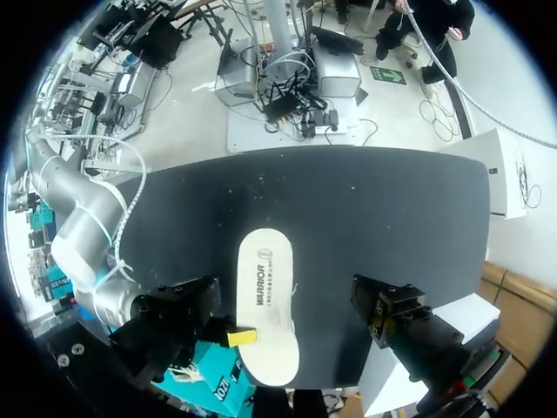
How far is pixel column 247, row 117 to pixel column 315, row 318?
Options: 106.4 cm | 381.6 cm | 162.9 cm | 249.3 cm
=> 106.4 cm
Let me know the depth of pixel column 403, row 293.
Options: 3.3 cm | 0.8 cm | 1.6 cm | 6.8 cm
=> 6.8 cm
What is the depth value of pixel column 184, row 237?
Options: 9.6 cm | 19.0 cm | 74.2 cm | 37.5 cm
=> 37.5 cm
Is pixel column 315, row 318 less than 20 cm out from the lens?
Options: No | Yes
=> No
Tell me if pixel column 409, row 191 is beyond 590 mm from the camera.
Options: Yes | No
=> No
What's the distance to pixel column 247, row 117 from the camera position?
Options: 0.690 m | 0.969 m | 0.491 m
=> 0.969 m
